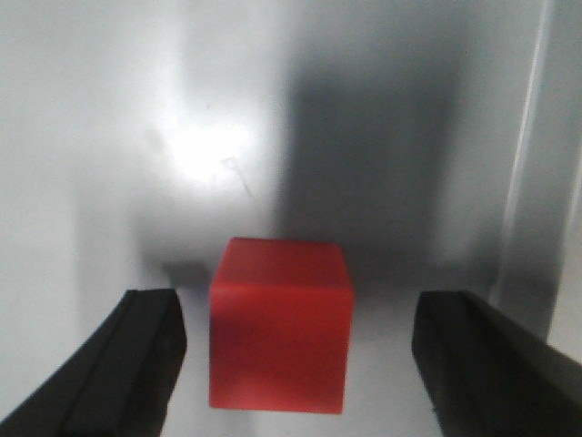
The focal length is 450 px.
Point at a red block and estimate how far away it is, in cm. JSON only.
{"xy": [282, 295], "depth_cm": 10.4}
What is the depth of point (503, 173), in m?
0.128
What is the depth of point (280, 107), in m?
0.126
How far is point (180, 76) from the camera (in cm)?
12.5
